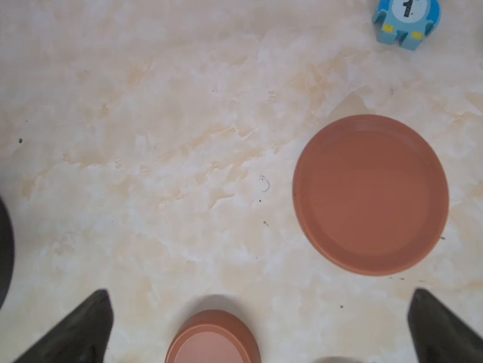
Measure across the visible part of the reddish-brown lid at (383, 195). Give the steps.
Actual size ≈ 8.2 cm
Edges: (293, 195), (448, 195)
Apparent size = 448 − 293 = 155 px
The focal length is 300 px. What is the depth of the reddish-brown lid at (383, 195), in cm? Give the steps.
Distance = focal length × actual size / apparent size = 300 × 8.2 / 155 = 15.9 cm
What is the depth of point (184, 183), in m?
0.298
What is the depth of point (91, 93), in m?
0.328
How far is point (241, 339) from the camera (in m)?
0.254
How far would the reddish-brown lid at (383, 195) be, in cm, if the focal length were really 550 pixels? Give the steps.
Distance = focal length × actual size / apparent size = 550 × 8.2 / 155 = 29.1 cm
